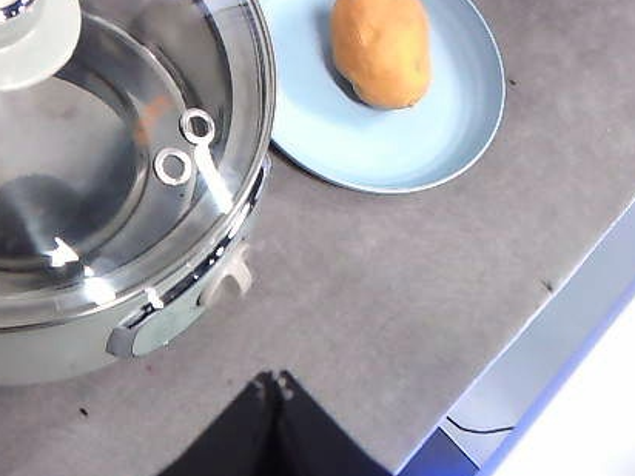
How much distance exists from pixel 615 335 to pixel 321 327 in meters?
0.208

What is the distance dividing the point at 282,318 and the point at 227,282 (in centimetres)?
10.6

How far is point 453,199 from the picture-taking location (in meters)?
0.502

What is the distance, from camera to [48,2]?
10.69 inches

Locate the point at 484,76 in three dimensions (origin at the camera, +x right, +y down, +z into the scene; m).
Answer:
(0.123, -0.119, 0.529)

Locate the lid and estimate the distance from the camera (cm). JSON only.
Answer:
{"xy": [2, 114], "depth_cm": 38.2}

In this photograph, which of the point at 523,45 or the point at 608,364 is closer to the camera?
the point at 608,364

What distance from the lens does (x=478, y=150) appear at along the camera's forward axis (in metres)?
0.498

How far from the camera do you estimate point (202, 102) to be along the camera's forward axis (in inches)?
14.95

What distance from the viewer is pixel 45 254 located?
373mm

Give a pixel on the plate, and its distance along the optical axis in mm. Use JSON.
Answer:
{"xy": [447, 114], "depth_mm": 519}

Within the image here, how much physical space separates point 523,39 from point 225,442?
0.536m

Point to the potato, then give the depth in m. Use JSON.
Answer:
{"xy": [381, 37], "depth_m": 0.461}

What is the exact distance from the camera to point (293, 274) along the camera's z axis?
0.450 meters

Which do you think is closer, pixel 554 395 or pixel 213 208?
pixel 213 208

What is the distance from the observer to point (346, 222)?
47.3cm

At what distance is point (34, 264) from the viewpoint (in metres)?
0.368

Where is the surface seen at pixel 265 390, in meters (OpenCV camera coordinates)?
(-0.009, 0.027, 0.121)

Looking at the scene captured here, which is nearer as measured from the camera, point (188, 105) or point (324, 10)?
point (188, 105)

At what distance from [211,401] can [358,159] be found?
192 mm
